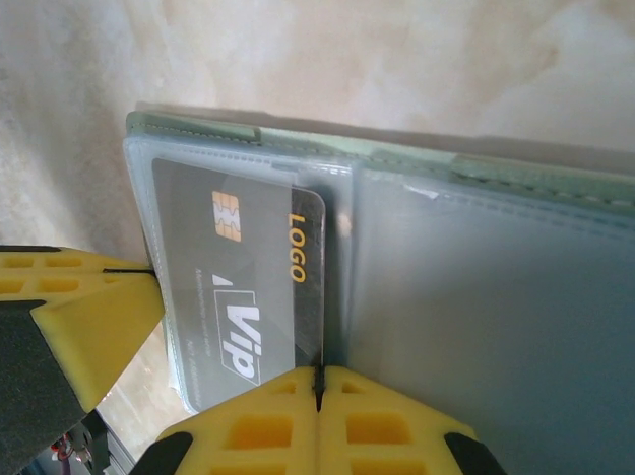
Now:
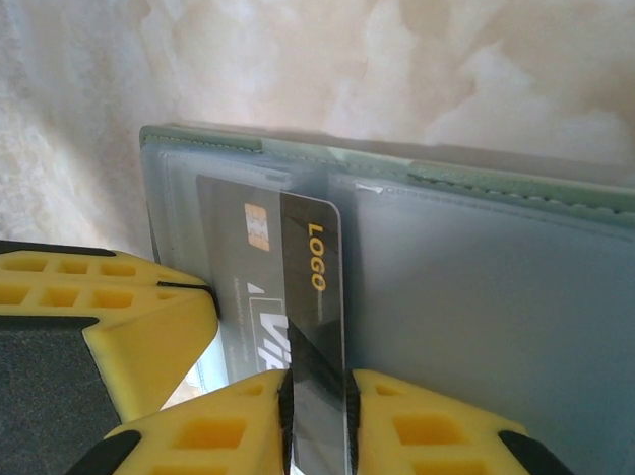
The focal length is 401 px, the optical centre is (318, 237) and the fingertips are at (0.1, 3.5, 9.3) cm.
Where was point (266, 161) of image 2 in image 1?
[266, 153]
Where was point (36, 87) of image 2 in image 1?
[11, 67]
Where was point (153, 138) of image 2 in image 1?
[140, 127]
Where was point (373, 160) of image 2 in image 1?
[405, 154]
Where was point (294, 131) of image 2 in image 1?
[308, 115]
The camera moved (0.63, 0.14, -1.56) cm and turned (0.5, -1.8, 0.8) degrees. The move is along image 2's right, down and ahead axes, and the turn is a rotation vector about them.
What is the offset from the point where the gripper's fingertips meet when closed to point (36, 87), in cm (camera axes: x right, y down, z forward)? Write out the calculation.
Match in image 1: (11, 67)
Lens distortion: small
With the camera's turn undone = (11, 67) rotated by (-0.5, 1.8, -0.8) degrees = (29, 79)
Shift in y = 79 − 87 = -8 px, too small to triangulate
Depth ≈ 20.0 cm
Right of the camera ≈ -14.3 cm
Down from the camera ≈ -7.6 cm
Offset = (right, down, depth) − fingertips = (-14.3, -7.6, 20.0) − (0.1, 3.5, 9.3) = (-14.4, -11.1, 10.7) cm
Between the fingers? no
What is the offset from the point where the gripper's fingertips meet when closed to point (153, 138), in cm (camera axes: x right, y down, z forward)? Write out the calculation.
Match in image 1: (140, 127)
Lens distortion: small
With the camera's turn undone = (140, 127) rotated by (-0.5, 1.8, -0.8) degrees = (154, 135)
Shift in y = 135 − 138 = -3 px, too small to triangulate
Depth ≈ 13.2 cm
Right of the camera = (x − centre x) × depth ÷ focal length = (153 − 318) × 13.2 ÷ 401 = -5.4 cm
Down from the camera = (y − centre y) × depth ÷ focal length = (138 − 237) × 13.2 ÷ 401 = -3.3 cm
Offset = (right, down, depth) − fingertips = (-5.4, -3.3, 13.2) − (0.1, 3.5, 9.3) = (-5.5, -6.8, 3.9) cm
Between the fingers? no
